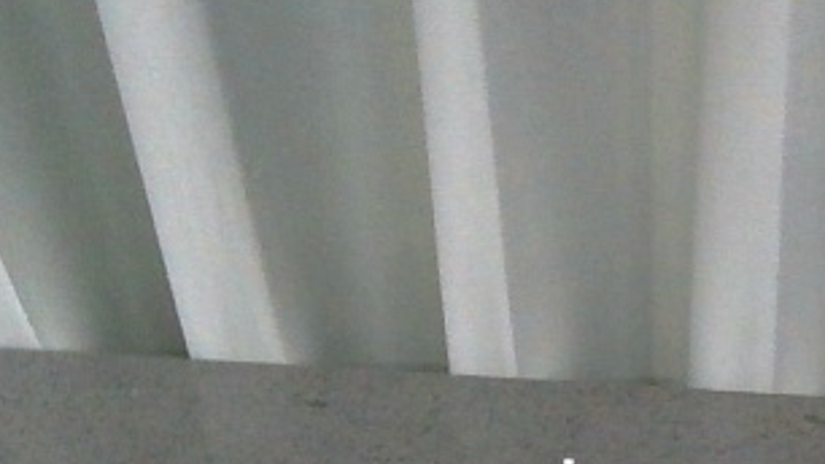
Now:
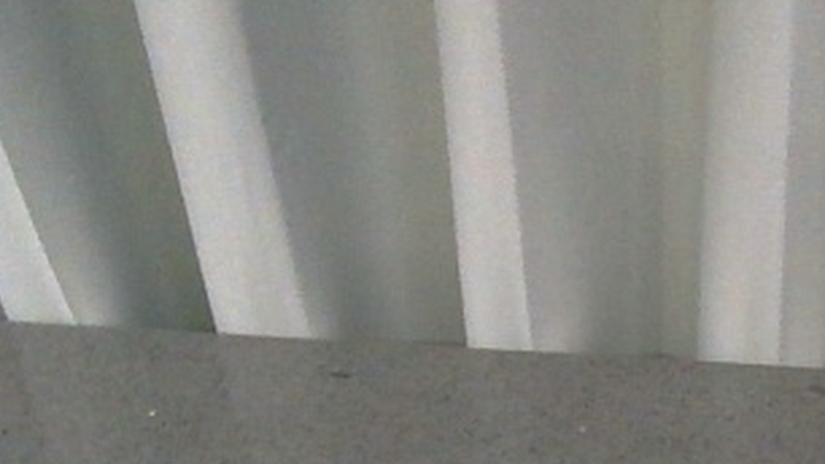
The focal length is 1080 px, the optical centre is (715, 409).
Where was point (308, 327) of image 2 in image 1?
[283, 353]
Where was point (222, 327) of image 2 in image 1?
[194, 353]
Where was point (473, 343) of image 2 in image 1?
[455, 370]
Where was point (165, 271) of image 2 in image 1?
[135, 292]
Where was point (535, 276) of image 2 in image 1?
[519, 300]
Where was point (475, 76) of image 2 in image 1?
[456, 95]
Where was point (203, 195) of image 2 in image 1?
[172, 216]
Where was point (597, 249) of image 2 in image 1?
[584, 272]
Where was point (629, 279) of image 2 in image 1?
[618, 301]
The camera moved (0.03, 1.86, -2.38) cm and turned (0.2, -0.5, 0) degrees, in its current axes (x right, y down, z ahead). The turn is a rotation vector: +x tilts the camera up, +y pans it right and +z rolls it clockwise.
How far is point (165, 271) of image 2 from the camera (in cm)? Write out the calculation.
In image 1: (135, 292)
Lens distortion: small
Corrected for the turn = (135, 292) rotated by (-0.2, 0.5, 0) degrees = (147, 296)
Shift in y = 296 - 271 = 25 px
Pixels from centre = 296 - 409 = -113 px
Depth = (focal length × move down - pixels from centre × move ahead) / shift = (1080 × 1.86 - (-113) × (-2.38)) / 25 = (2008.8 - 268.94) / 25 = 1739.86 / 25 = 69.6 cm
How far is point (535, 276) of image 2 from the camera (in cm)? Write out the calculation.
In image 1: (519, 300)
Lens distortion: small
Corrected for the turn = (519, 300) rotated by (-0.2, 0.5, 0) degrees = (529, 304)
Shift in y = 304 - 276 = 28 px
Pixels from centre = 304 - 409 = -105 px
Depth = (focal length × move down - pixels from centre × move ahead) / shift = (1080 × 1.86 - (-105) × (-2.38)) / 28 = (2008.8 - 249.9) / 28 = 1758.9 / 28 = 62.8 cm
